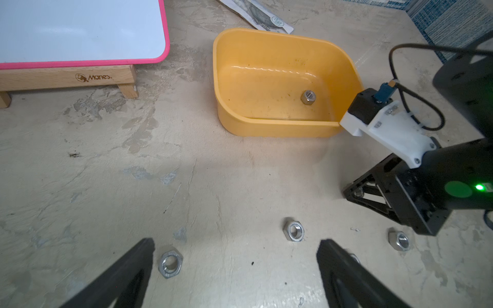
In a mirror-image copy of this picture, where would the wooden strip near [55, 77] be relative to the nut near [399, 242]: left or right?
Right.
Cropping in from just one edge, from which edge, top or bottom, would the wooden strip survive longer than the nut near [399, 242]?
Bottom.
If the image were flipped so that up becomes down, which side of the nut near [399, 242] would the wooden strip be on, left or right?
Left.
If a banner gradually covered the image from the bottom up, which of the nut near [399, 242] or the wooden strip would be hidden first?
The nut.
